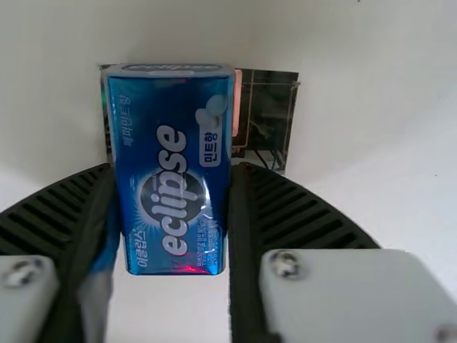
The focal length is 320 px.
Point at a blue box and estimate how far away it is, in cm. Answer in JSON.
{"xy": [168, 103], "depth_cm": 9.4}
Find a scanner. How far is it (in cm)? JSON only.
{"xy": [272, 115], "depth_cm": 11.5}
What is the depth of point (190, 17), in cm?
10.2
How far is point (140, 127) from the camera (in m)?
0.097
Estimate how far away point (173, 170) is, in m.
0.102
